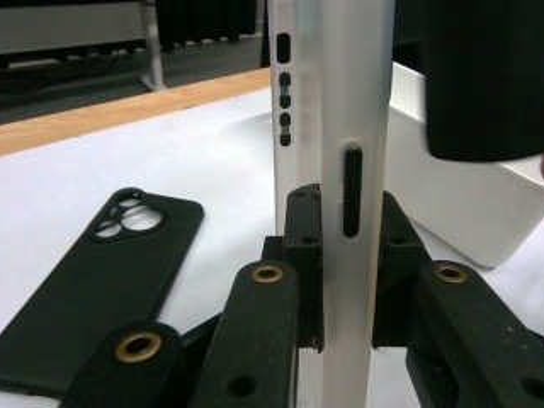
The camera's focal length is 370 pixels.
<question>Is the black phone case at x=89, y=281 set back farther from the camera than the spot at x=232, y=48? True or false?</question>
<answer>False.</answer>
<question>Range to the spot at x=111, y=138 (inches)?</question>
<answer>15.7in.</answer>
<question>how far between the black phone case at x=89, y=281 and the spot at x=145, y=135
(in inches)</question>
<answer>8.0in.</answer>
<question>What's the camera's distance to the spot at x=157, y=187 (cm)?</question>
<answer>34.4cm.</answer>
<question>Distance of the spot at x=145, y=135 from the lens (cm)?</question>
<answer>40.8cm.</answer>
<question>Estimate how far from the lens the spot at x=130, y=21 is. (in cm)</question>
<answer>164.2cm.</answer>
